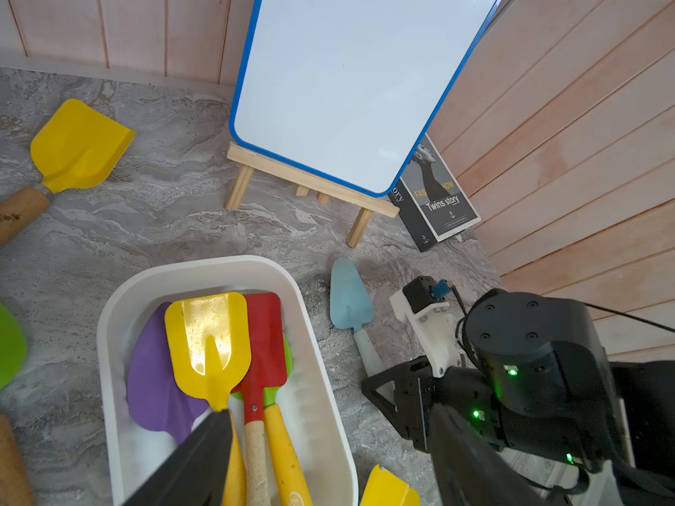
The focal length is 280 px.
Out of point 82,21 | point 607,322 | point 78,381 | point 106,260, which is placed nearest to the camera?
point 78,381

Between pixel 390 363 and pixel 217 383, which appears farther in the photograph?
pixel 390 363

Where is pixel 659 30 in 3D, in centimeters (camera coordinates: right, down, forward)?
(48.0, -31.1, 44.3)

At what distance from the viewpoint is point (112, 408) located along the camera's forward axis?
0.587 feet

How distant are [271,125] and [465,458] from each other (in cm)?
30.1

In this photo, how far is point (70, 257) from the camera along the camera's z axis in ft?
0.83

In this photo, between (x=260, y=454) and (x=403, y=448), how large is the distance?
190mm

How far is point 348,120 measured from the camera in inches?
12.23

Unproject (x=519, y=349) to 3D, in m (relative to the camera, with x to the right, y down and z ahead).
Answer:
(0.110, 0.055, 0.173)

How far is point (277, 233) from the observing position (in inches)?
14.88

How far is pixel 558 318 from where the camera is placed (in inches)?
6.95

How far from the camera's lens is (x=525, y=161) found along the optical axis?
1.945 ft

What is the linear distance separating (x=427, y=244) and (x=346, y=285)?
19.2 cm

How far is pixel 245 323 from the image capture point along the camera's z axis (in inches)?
11.22

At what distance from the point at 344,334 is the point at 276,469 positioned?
0.521ft

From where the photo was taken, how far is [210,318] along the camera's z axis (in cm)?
26.8
